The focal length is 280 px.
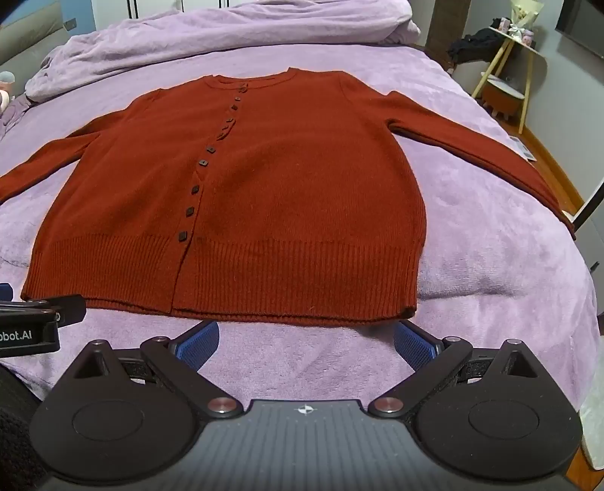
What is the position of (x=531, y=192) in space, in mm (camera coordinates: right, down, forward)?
(365, -104, 339)

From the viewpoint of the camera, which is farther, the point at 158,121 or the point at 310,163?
the point at 158,121

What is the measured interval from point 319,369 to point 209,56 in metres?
0.835

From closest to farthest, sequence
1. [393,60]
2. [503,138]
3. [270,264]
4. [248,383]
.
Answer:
[248,383] < [270,264] < [503,138] < [393,60]

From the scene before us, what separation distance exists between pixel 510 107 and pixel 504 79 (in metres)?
0.271

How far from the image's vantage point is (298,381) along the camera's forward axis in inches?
8.26

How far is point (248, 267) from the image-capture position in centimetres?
24.9

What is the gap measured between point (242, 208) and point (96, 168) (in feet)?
0.840

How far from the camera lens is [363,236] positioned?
10.22 inches

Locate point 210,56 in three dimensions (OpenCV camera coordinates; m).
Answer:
(-0.278, -0.583, 0.628)

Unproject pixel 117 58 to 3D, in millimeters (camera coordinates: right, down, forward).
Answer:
(-648, -682, 614)

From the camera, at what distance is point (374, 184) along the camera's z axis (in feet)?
0.992

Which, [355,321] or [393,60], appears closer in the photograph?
[355,321]

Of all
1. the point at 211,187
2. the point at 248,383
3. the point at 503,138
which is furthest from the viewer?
the point at 503,138

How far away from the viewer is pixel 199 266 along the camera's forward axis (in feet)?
0.816

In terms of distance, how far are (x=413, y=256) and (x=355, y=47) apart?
783mm

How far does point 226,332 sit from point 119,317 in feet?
0.373

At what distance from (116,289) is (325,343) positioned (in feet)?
0.680

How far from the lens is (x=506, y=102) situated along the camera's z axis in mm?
1439

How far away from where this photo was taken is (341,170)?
1.029 feet

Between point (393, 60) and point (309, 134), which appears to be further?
point (393, 60)

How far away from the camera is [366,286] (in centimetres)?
23.5

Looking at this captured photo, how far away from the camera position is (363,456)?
42mm
